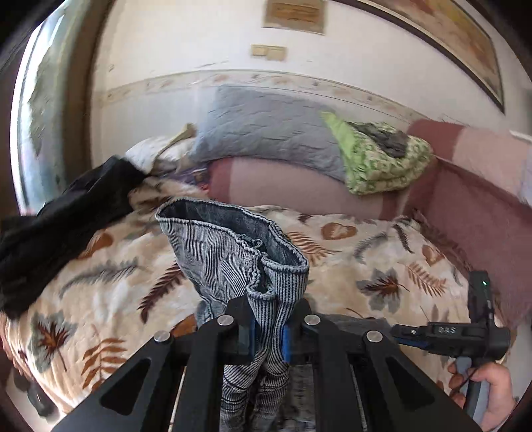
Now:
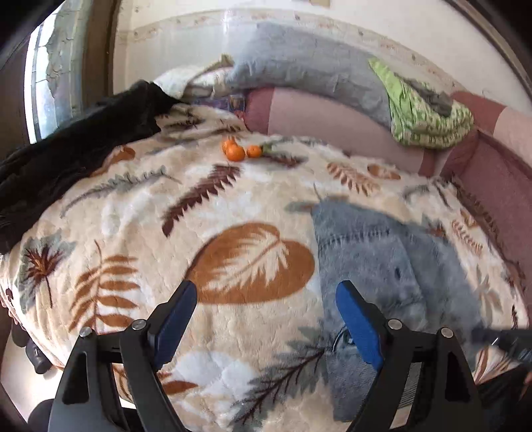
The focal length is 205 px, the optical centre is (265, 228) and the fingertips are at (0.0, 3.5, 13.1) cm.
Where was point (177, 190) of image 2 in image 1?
[149, 281]
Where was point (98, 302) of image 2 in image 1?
[102, 370]
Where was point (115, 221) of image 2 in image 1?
[105, 310]
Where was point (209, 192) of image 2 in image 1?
[174, 282]
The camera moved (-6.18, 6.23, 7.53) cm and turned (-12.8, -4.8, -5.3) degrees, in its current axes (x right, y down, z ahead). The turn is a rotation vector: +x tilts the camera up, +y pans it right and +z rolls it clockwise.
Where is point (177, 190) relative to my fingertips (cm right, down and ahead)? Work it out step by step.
Same point in image 1: (149, 281)
Lens distortion: too large to triangulate
Depth ~ 29.5 cm
Right of the camera ~ -13.8 cm
Down from the camera ~ -5.9 cm
Offset = (right, down, depth) - fingertips = (-13.8, -5.9, 29.5) - (0.0, 3.5, 13.1) = (-13.8, -9.4, 16.4) cm
Between the fingers? no
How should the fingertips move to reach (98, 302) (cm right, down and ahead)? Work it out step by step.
Same point in image 1: (102, 370)
Lens distortion: too large to triangulate
Depth ~ 13.9 cm
Right of the camera ~ -16.2 cm
Down from the camera ~ 7.2 cm
Offset = (right, down, depth) - fingertips = (-16.2, 7.2, 13.9) - (0.0, 3.5, 13.1) = (-16.2, 3.7, 0.8) cm
Between the fingers? no
